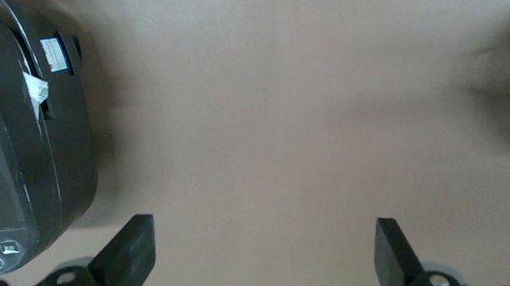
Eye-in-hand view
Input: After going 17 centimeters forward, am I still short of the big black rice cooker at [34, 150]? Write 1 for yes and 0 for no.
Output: 1
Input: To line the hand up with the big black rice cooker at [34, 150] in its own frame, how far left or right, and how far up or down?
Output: Shift 0.300 meters to the left and 0.029 meters down.
